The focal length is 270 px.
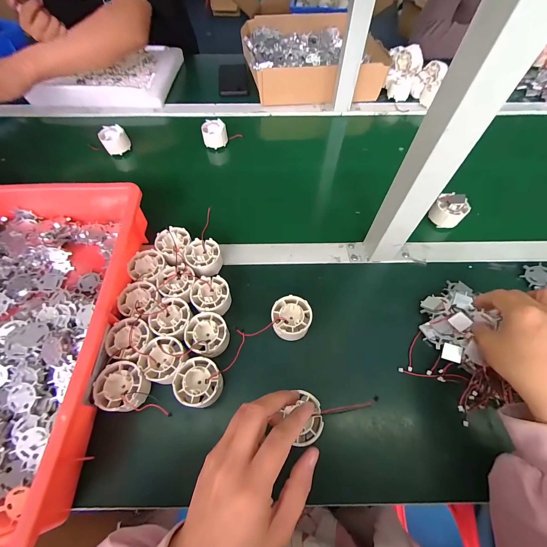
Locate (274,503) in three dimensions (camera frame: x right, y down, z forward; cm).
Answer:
(0.1, 16.5, 19.0)

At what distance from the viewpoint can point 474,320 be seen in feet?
1.093

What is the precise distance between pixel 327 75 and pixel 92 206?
614mm

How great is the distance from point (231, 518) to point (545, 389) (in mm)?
270

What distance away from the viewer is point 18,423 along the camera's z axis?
301mm

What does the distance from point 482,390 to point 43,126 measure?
122.9cm

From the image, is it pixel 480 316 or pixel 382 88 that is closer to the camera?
pixel 480 316

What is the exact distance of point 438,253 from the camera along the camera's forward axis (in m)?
0.439

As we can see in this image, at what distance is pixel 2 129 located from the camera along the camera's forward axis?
693 mm

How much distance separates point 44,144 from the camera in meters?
0.827

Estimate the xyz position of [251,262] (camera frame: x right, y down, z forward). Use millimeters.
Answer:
(-37, -18, 436)

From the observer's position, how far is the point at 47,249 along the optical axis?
0.407 m

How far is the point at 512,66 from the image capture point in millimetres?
200

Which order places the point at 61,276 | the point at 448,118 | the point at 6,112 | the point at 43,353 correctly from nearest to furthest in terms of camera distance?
the point at 448,118, the point at 43,353, the point at 61,276, the point at 6,112

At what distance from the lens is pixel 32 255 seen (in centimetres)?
41.2

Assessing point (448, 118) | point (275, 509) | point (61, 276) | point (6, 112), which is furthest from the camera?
point (6, 112)

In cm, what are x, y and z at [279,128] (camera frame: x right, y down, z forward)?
(1.8, -39.8, 72.9)

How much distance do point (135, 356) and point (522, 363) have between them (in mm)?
400

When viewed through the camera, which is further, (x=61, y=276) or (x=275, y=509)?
(x=61, y=276)

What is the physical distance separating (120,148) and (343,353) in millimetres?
605

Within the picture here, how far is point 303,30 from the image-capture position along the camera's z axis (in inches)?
32.79

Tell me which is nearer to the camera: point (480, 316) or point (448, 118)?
point (448, 118)

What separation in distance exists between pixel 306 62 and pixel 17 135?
2.699 ft
